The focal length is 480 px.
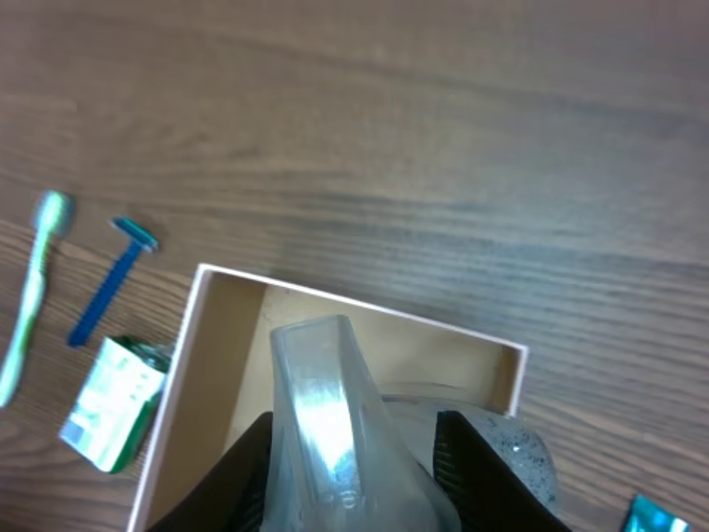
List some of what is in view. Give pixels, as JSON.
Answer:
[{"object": "clear bottle", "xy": [328, 421]}]

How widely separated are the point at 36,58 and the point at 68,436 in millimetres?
346

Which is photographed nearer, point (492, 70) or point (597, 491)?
point (597, 491)

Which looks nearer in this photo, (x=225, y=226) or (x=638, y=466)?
(x=638, y=466)

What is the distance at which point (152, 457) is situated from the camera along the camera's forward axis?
0.27m

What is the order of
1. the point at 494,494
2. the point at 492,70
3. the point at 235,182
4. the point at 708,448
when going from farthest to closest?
the point at 235,182
the point at 492,70
the point at 708,448
the point at 494,494

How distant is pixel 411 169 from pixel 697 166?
0.650ft

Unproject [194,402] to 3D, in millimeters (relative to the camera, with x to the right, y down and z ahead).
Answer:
(-100, 85, 298)

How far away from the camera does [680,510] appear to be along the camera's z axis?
12.01 inches

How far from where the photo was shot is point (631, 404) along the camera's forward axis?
0.32 meters

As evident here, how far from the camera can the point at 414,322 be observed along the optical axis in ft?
1.14

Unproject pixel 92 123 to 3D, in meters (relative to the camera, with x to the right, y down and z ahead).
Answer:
(-0.234, -0.127, 0.425)

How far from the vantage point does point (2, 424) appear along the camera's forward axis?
406mm

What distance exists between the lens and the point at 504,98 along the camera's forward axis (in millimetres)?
359

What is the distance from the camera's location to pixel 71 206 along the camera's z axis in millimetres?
419

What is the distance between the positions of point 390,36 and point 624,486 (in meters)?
0.37

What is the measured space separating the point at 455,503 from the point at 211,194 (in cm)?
35.8

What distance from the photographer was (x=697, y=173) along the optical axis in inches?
12.87
